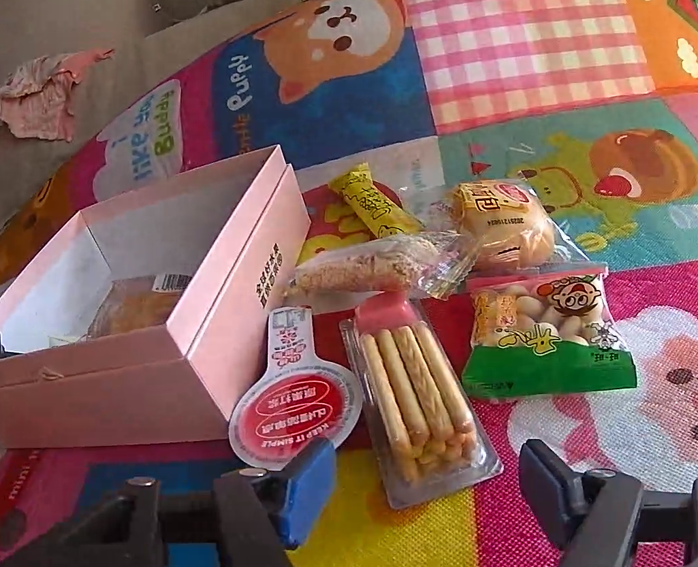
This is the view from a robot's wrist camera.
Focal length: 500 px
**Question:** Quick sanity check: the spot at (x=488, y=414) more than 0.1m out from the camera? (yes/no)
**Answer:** yes

